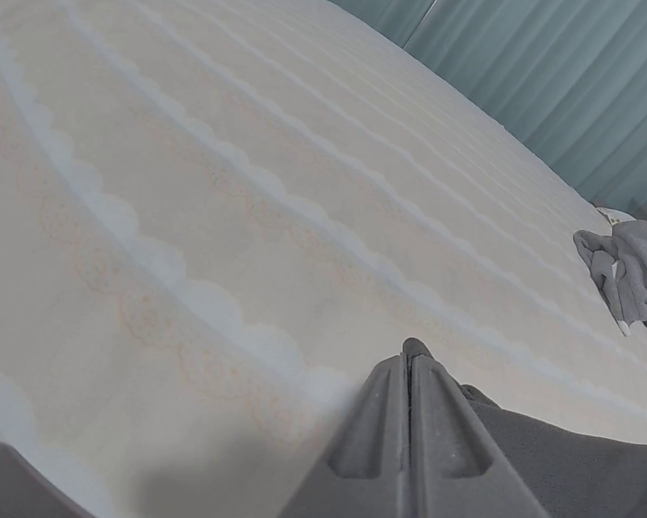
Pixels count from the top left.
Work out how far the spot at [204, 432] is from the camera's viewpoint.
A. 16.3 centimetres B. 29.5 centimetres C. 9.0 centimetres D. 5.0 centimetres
C
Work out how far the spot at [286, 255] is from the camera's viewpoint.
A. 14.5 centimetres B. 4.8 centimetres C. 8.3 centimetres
A
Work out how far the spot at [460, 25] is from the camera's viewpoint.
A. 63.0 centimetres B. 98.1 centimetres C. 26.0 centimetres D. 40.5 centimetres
B
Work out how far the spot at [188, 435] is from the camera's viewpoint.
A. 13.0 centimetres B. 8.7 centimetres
B
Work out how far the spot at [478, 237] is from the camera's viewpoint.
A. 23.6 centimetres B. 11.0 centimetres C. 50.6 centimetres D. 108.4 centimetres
A
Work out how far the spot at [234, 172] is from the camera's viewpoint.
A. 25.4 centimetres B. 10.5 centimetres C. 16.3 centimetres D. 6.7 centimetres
C
